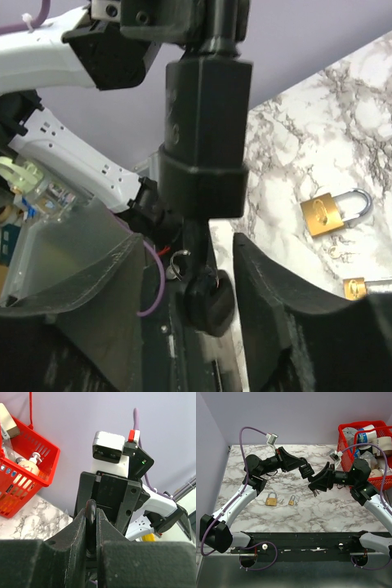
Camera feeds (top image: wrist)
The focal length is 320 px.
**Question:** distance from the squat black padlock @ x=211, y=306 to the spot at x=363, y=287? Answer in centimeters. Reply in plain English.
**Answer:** Straight-line distance, the squat black padlock @ x=211, y=306 to the spot at x=363, y=287: 34.6 cm.

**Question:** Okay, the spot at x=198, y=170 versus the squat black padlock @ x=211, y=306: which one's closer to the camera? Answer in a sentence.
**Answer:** For the spot at x=198, y=170 versus the squat black padlock @ x=211, y=306, closer to the camera is the spot at x=198, y=170.

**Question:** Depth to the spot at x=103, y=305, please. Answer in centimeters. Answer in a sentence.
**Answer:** From the lens, the spot at x=103, y=305 is about 8.7 cm away.

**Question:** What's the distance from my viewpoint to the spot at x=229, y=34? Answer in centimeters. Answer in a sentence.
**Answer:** The camera is separated from the spot at x=229, y=34 by 9.3 cm.

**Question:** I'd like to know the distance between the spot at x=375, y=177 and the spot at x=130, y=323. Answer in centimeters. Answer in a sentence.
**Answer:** The real-world distance between the spot at x=375, y=177 and the spot at x=130, y=323 is approximately 49.3 cm.

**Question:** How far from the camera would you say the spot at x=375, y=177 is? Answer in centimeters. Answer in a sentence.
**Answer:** The scene depth at the spot at x=375, y=177 is 49.8 cm.

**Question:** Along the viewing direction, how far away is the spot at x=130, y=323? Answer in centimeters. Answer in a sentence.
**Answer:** The range from the camera to the spot at x=130, y=323 is 11.9 cm.

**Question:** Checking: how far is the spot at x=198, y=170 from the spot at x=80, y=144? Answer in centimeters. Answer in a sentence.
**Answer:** The spot at x=198, y=170 and the spot at x=80, y=144 sit about 44.2 cm from each other.

